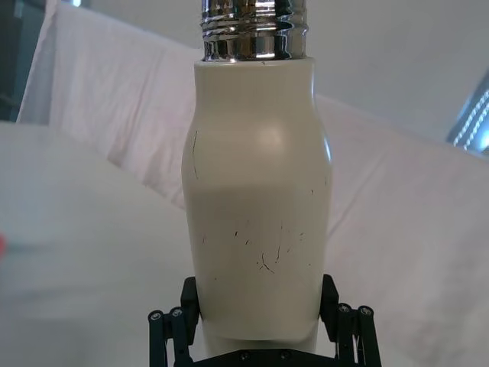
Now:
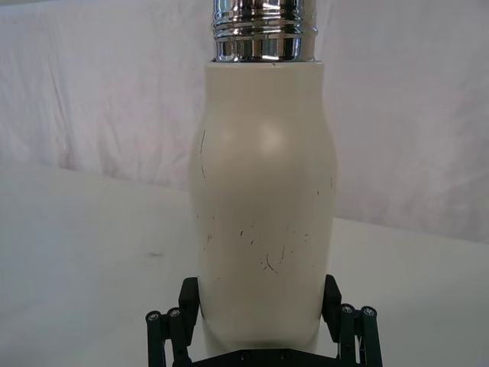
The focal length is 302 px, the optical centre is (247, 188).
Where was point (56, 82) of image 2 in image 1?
[142, 96]
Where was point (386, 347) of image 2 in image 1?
out of view
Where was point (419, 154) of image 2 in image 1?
[411, 281]
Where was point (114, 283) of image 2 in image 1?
[154, 292]
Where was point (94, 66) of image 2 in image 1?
[181, 100]
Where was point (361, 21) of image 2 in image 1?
[403, 167]
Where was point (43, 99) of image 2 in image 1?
[124, 103]
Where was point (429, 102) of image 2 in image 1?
[432, 246]
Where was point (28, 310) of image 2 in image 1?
[89, 289]
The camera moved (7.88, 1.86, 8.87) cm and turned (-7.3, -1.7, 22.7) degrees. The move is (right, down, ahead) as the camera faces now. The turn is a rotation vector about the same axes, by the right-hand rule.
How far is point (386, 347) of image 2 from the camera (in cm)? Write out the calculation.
In image 1: out of view, so can't triangulate
Depth by eye ≈ 22.9 cm
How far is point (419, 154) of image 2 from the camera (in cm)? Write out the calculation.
In image 1: (411, 281)
Lens distortion: small
With the camera's turn undone = (411, 281) rotated by (7.3, 1.7, -22.7) degrees = (436, 171)
Disparity in x = 436 - 419 = 17 px
Pixels from centre = 436 - 247 = 189 px
Depth = (focal length × move right - pixels from centre × move ahead) / disparity = (302 × 7.88 - 189 × 8.87) / 17 = (2379.76 - 1676.43) / 17 = 703.33 / 17 = 41.4 cm
